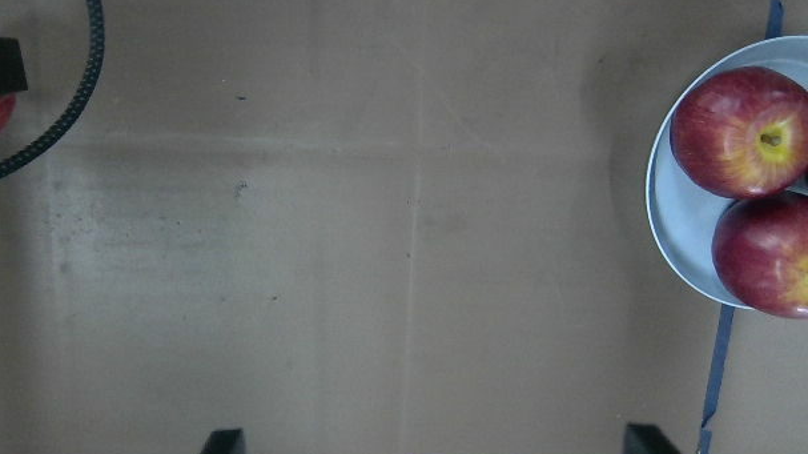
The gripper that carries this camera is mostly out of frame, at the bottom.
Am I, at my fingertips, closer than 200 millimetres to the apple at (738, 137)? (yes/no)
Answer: No
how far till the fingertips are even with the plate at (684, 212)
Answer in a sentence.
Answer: The approach depth from the fingertips to the plate at (684, 212) is about 0.274 metres.
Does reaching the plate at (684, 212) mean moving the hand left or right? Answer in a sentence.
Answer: To line up with the plate at (684, 212), the gripper must shift right.
